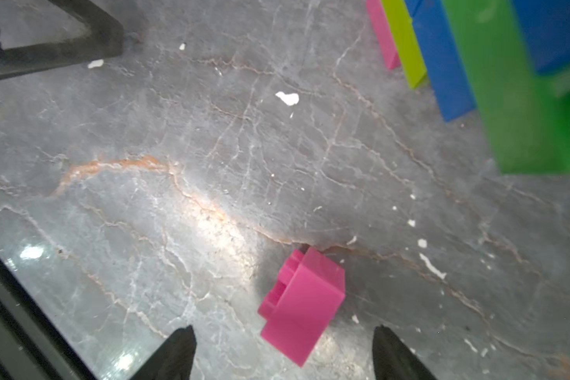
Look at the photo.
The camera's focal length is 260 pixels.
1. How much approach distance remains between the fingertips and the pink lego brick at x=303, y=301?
0.7 cm.
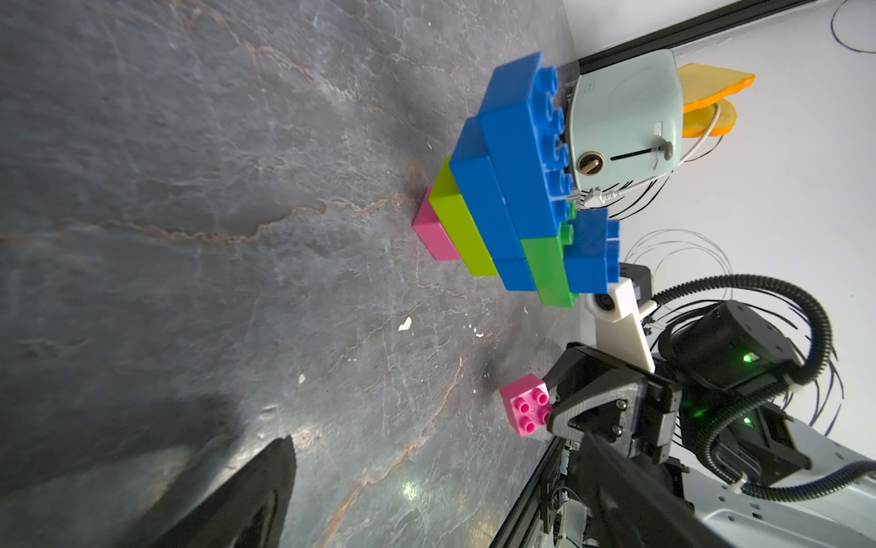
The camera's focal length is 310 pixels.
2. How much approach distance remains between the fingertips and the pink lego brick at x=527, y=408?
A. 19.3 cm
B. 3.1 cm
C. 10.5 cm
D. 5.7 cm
C
